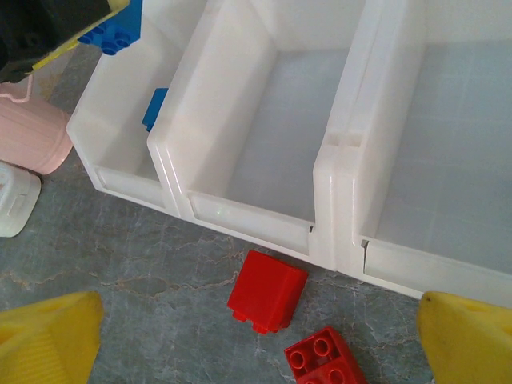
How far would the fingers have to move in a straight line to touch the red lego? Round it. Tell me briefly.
10 centimetres.
